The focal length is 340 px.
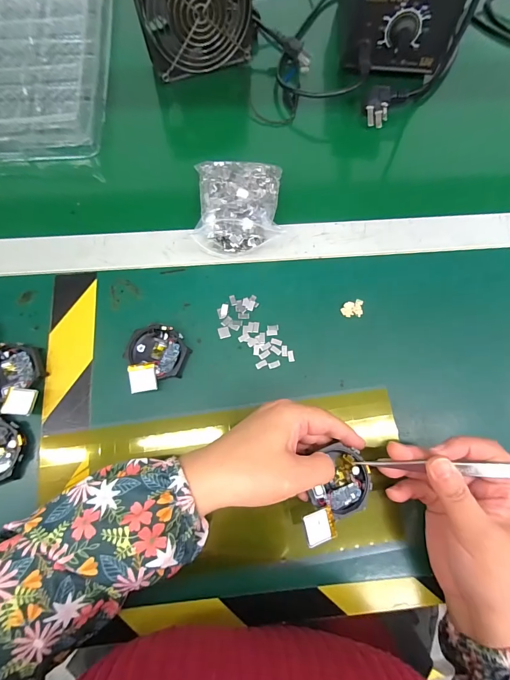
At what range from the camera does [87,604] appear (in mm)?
206

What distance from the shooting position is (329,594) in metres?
0.265

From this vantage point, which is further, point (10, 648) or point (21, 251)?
point (21, 251)

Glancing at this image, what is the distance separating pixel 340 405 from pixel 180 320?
6.55 inches

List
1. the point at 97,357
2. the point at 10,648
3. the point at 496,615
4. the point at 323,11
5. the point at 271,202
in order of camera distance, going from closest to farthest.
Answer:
the point at 10,648 < the point at 496,615 < the point at 97,357 < the point at 271,202 < the point at 323,11

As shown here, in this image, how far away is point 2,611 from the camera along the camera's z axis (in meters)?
0.188

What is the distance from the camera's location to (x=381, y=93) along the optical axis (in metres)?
0.395

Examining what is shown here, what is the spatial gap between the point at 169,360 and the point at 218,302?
0.238 feet

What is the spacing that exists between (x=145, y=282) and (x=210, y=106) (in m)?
0.315

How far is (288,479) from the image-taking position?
21.5 cm

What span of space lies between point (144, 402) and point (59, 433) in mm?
74

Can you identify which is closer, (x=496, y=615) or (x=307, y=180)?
(x=496, y=615)

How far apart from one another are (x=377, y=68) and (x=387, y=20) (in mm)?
47

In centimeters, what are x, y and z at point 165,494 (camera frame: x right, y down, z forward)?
(-5.5, 9.5, 21.0)

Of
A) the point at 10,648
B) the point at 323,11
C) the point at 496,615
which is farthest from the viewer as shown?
the point at 323,11

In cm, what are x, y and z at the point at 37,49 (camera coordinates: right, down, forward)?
(-26.1, -34.9, 40.8)

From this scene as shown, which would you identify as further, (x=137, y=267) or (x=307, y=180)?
(x=307, y=180)

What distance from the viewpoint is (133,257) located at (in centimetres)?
33.9

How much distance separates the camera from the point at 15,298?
0.321 metres

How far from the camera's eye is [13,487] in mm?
321

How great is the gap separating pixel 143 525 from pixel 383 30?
1.801ft

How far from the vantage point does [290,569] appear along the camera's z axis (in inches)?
10.55

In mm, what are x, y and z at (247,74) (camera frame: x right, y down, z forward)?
(-10, -356, 456)
